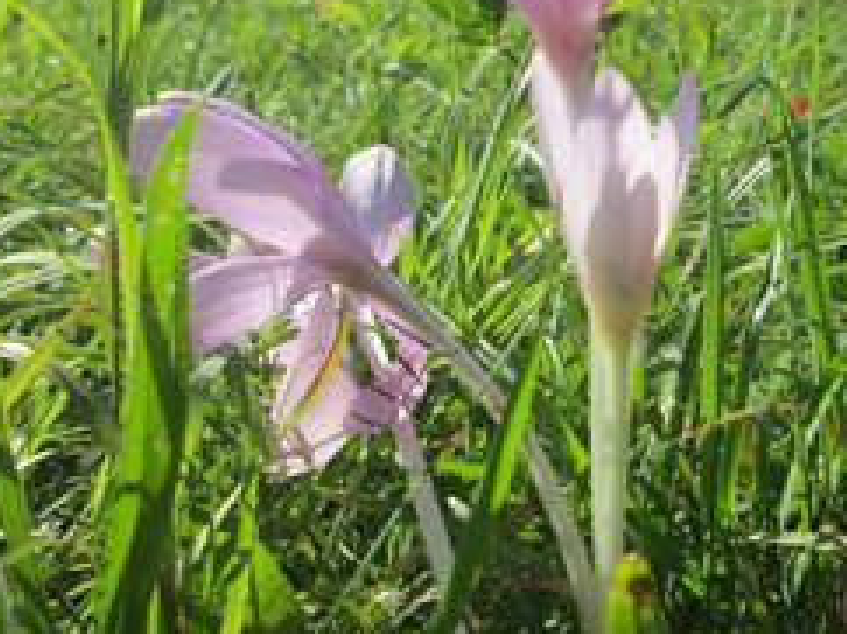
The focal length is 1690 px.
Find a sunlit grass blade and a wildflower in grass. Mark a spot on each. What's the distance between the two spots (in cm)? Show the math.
Sunlit grass blade: pixel (145, 429), depth ≈ 29.0 cm
Wildflower in grass: pixel (617, 246), depth ≈ 26.4 cm
Gap across the image ≈ 8.6 cm
Depth gap = 29.0 - 26.4 = 2.6 cm
Straight-line distance = √(gap across the image² + depth gap²) = √(8.6² + 2.6²) = 9.0 cm
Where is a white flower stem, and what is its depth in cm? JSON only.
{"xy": [533, 460], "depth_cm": 27.9}
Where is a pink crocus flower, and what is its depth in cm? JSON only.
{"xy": [299, 271], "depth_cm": 29.9}
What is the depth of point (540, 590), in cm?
36.1
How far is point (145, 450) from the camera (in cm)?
29.1
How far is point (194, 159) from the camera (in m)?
0.286
